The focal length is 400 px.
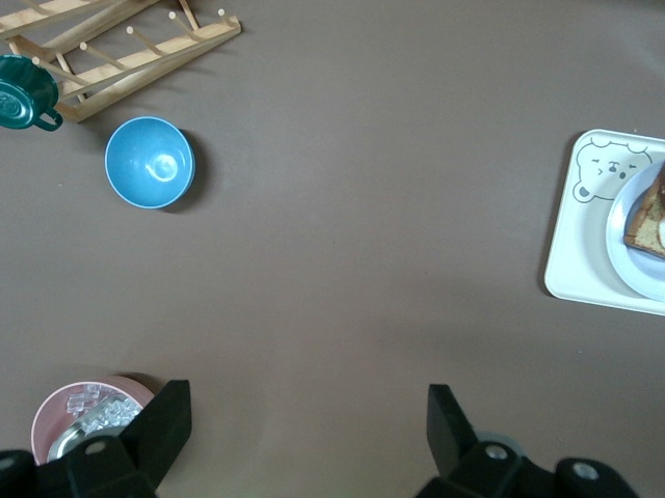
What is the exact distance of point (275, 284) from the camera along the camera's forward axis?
2.170 ft

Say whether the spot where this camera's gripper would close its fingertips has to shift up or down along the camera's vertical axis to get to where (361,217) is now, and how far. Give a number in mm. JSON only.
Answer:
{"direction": "up", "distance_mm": 120}

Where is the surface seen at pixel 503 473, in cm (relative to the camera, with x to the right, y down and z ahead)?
(4.0, 5.2, 9.5)

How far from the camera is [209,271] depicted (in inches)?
26.13

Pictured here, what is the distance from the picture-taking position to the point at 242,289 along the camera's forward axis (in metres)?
0.67

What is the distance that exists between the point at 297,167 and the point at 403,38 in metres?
0.26

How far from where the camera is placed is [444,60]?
2.015ft

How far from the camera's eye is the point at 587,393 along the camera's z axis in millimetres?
655

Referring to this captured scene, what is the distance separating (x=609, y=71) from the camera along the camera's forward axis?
0.61 metres

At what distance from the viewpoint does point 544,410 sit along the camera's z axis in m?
0.66

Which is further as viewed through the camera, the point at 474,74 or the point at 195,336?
the point at 195,336

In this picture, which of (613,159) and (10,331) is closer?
(613,159)

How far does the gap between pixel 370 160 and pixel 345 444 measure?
0.48 meters

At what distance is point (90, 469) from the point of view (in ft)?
0.32

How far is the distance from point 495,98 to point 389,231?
0.26 meters

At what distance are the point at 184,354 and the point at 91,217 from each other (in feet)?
0.90

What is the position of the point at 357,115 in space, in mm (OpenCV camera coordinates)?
(35, -216, 628)

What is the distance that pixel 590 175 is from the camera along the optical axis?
0.62 m

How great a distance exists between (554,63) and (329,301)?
505mm

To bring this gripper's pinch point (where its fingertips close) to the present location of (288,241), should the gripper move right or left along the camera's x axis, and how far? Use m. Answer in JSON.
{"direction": "left", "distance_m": 0.066}

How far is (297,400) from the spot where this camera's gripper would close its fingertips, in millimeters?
551

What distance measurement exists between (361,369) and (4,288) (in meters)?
0.62

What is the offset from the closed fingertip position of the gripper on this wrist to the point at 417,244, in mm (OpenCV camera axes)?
(141, -77, 481)

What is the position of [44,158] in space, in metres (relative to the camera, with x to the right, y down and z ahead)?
(-0.479, -0.157, 0.656)

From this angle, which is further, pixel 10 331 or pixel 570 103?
pixel 10 331
